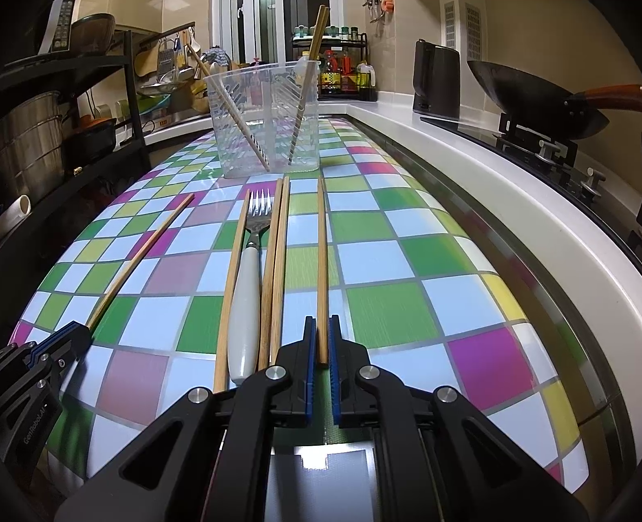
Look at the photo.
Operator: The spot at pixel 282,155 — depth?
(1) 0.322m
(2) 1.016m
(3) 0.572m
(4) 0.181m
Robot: 1
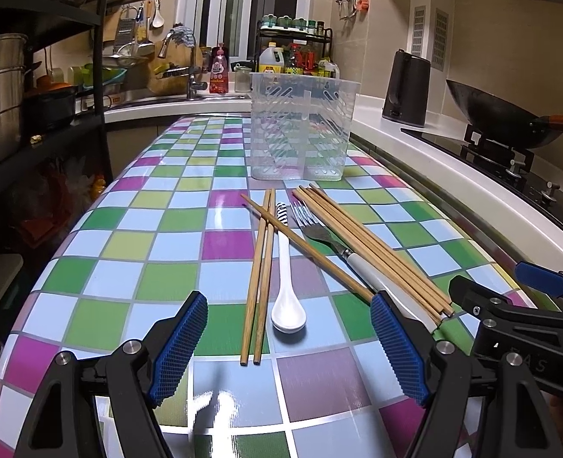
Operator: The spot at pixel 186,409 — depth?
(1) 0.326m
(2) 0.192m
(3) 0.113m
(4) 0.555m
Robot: 3
